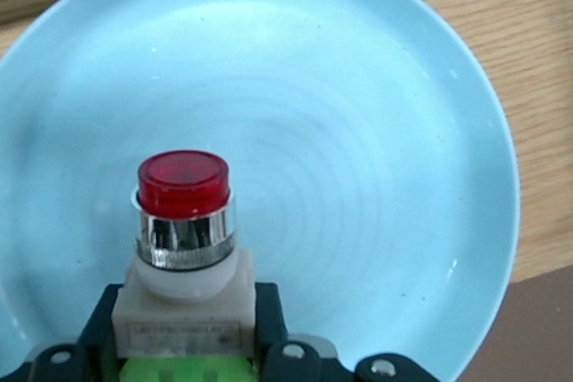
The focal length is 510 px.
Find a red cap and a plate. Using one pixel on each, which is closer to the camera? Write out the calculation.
Red cap: at (183, 185), depth ≈ 13.3 cm
Plate: at (282, 60), depth ≈ 19.3 cm
Compare the depths: 13.3 < 19.3
Closer: red cap
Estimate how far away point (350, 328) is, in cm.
21.3
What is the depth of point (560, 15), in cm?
23.1
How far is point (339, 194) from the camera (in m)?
0.21
